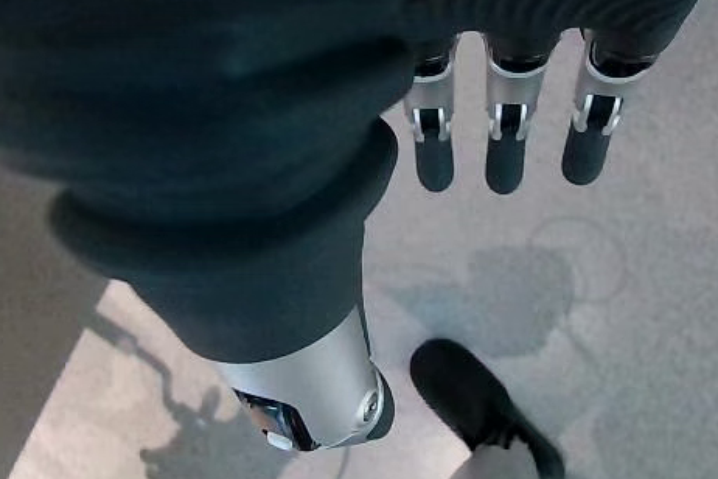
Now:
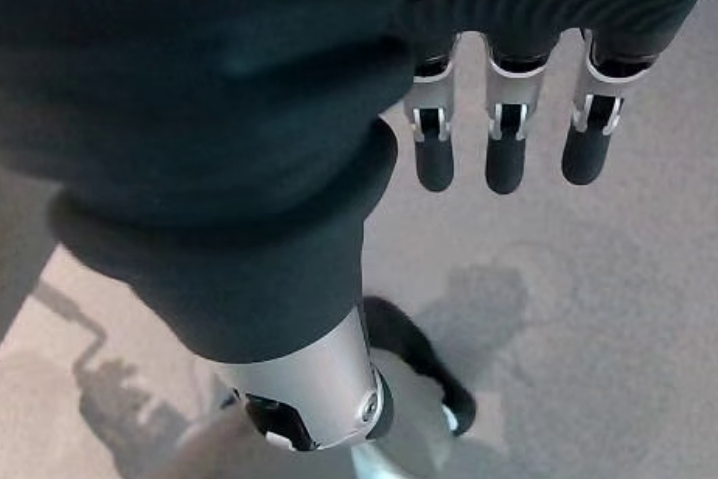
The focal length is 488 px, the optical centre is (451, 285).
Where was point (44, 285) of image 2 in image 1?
[99, 317]
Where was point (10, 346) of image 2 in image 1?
[68, 382]
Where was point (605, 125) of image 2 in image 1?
on the gripper
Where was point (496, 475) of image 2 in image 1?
out of view
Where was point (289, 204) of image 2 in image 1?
on the gripper
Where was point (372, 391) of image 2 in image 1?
on the gripper
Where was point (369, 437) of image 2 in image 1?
on the gripper
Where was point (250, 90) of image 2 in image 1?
on the gripper
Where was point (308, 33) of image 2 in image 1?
on the gripper
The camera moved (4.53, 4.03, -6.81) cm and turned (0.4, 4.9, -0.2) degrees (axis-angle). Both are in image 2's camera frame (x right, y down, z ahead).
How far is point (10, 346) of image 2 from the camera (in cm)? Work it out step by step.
In image 1: (68, 382)
Lens distortion: small
With the camera's turn undone = (68, 382) rotated by (-0.4, -4.9, 0.2) degrees = (-6, 392)
Disparity in y = 392 - 346 = 46 px
Pixels from centre = 392 - 285 = 107 px
Depth = (focal length × move down - pixels from centre × move ahead) / disparity = (488 × 4.03 - 107 × (-6.81)) / 46 = (1966.64 - (-728.67)) / 46 = 2695.31 / 46 = 58.6 cm
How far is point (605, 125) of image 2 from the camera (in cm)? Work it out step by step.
In image 1: it moves with the camera, so can't triangulate
Depth by eye ≈ 16.0 cm
